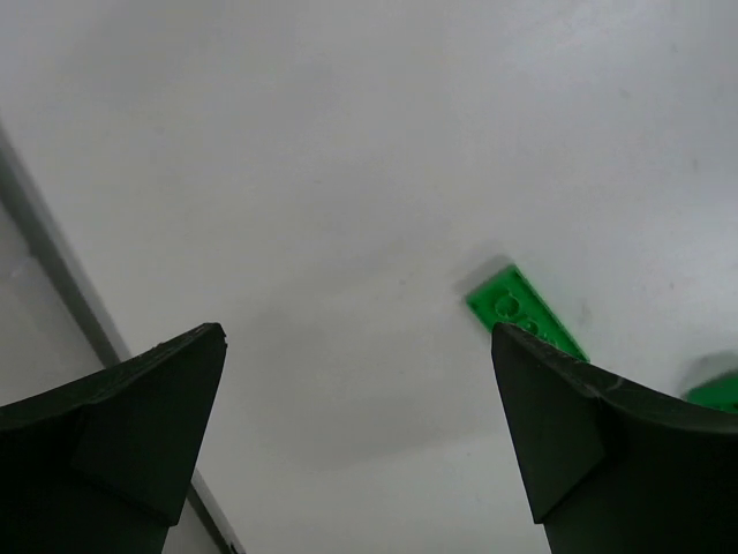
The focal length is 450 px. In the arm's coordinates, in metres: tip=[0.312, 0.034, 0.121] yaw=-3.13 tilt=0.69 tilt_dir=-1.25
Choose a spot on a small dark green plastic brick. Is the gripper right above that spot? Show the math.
Small dark green plastic brick: pixel (505, 299)
Where the gripper would land: (409, 267)
Error right in the picture ≈ 0.053 m
Error up in the picture ≈ -0.015 m
Picture right, in the arm's axes = (cos(yaw), sin(yaw)) = (cos(-3.13), sin(-3.13)) = (-1.000, -0.012)
Picture up, in the arm's axes = (-sin(yaw), cos(yaw)) = (0.012, -1.000)
Move = error right · picture right + error up · picture up = 0.053 · (-1.000, -0.012) + (-0.015) · (0.012, -1.000) = (-0.053, 0.014) m
Target = tip + move = (0.312, 0.034) + (-0.053, 0.014) = (0.259, 0.048) m
Length of the move = √((-0.053)² + 0.014²) = 0.055 m
Lined up (within 0.02 m)? 0.055 ≥ 0.02, so no
